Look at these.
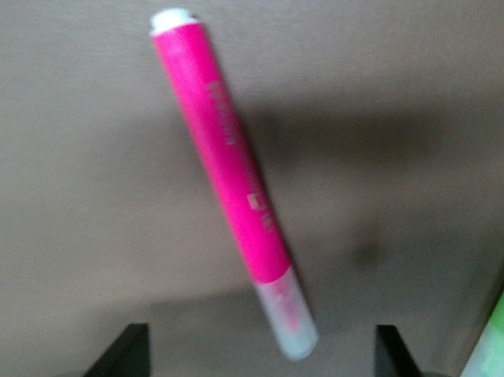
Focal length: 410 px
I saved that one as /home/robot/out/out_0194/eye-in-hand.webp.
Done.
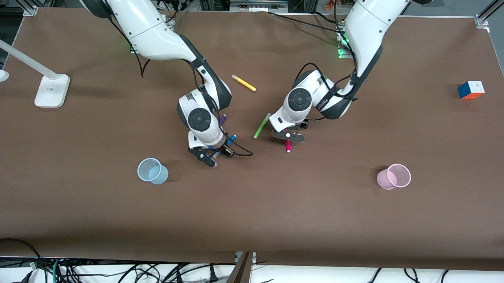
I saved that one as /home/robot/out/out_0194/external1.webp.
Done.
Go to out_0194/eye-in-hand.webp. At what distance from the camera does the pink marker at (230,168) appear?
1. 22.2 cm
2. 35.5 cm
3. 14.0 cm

3

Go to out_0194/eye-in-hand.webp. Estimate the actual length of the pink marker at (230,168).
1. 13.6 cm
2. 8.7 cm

1

